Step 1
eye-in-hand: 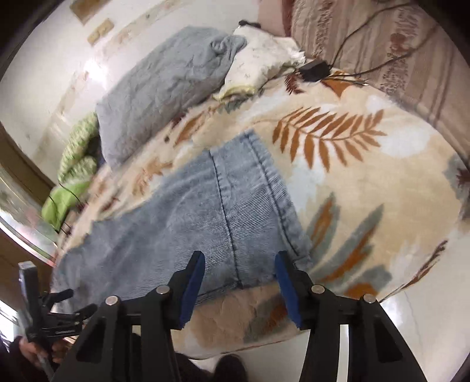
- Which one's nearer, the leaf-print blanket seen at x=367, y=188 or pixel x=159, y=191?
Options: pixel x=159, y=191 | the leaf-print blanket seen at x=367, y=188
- the leaf-print blanket seen at x=367, y=188
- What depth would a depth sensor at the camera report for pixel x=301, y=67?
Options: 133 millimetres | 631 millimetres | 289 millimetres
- 289 millimetres
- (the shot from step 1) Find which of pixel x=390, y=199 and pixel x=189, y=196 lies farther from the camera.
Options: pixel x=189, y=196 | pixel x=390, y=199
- pixel x=189, y=196
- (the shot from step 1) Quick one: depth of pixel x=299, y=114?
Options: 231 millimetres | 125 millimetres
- 231 millimetres
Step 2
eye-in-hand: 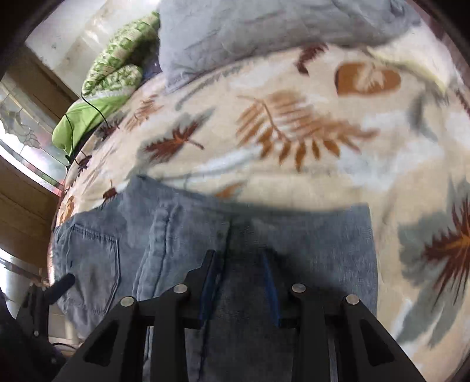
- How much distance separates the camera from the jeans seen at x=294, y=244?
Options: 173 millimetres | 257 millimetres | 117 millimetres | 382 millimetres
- 117 millimetres
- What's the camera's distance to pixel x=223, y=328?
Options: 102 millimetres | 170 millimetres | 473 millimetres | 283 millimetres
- 102 millimetres
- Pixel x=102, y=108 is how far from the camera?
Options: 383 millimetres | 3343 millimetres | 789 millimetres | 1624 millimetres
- 383 millimetres
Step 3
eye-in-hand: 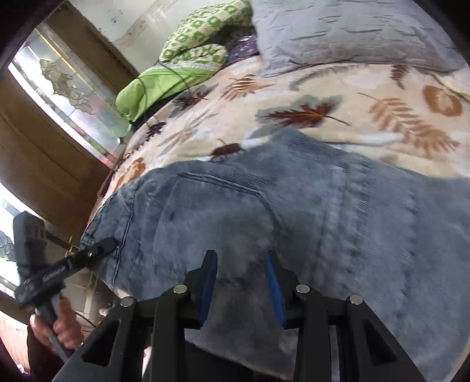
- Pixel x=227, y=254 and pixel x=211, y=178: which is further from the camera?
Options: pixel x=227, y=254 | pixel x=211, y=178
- pixel x=211, y=178
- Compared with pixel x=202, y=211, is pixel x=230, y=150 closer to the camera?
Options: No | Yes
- No
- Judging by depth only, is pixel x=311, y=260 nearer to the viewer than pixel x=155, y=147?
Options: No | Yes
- Yes
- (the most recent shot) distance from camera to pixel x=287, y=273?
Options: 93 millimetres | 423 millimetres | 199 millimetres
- 93 millimetres
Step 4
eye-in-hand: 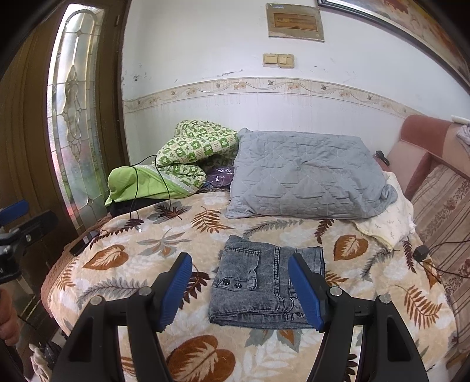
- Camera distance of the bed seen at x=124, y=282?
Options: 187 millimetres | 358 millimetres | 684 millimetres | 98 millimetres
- 358 millimetres
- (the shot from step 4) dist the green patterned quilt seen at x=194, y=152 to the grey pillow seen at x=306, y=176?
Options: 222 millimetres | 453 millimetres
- 453 millimetres
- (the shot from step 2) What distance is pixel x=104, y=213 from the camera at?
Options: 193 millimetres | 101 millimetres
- 193 millimetres
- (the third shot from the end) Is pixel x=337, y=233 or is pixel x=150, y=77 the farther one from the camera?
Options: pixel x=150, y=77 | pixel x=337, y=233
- pixel x=150, y=77
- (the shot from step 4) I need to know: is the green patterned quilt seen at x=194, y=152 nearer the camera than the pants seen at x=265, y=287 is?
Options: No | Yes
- No
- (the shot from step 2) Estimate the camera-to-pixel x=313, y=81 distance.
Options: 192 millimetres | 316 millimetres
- 192 millimetres
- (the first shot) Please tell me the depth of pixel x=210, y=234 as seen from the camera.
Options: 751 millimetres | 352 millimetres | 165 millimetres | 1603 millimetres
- 165 millimetres
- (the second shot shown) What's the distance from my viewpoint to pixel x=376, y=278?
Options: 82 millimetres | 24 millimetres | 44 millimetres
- 82 millimetres
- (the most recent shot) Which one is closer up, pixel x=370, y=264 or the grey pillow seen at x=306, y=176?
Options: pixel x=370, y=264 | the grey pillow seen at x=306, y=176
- pixel x=370, y=264
